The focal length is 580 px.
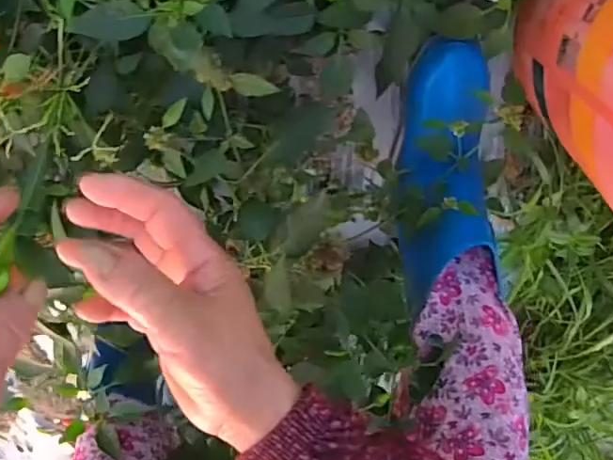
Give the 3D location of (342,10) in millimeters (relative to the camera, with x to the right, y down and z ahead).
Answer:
(34, -180, 454)

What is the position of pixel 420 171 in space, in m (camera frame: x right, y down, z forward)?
(0.112, -0.056, 0.558)

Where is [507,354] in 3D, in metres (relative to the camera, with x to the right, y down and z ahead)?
(0.162, 0.096, 0.434)

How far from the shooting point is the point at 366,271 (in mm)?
741

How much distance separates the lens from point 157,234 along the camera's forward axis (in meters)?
0.284

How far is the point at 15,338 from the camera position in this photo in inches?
9.15

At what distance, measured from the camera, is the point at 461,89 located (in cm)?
54.7

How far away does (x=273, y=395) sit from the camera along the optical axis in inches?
10.47

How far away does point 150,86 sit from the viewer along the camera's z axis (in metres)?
0.472

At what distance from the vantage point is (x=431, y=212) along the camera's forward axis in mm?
514

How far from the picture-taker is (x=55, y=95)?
38.0cm

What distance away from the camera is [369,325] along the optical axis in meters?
0.448
